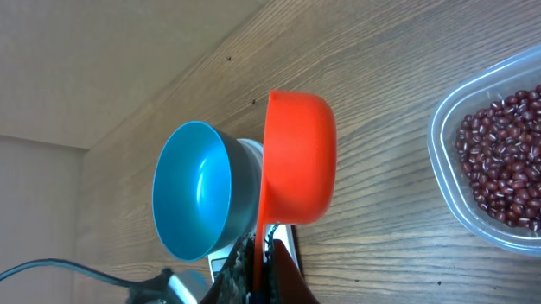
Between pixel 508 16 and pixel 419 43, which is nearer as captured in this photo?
pixel 508 16

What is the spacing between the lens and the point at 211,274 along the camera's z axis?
0.44 m

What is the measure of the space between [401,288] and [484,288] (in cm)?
6.4

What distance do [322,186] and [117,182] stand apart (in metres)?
0.77

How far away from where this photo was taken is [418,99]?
0.914 ft

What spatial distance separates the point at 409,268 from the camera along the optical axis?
0.26 meters

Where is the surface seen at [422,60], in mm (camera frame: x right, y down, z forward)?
(153, -92, 281)

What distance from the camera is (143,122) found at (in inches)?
27.00

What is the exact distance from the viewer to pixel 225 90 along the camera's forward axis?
48.7 cm

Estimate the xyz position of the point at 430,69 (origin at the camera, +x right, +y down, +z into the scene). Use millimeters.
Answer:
(158, -81, 275)

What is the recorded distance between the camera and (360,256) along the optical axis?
0.29 m

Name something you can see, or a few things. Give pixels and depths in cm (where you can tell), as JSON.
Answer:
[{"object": "red scoop", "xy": [301, 160], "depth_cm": 8.7}, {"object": "beans", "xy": [507, 160], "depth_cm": 19.4}, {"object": "clear tub", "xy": [439, 125]}]

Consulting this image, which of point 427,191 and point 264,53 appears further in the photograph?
point 264,53

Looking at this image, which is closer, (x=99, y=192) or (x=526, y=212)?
(x=526, y=212)

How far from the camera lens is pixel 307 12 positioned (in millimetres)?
391

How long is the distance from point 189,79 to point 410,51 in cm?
41.9

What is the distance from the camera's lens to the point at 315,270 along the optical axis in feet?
1.06

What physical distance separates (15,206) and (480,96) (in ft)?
3.56
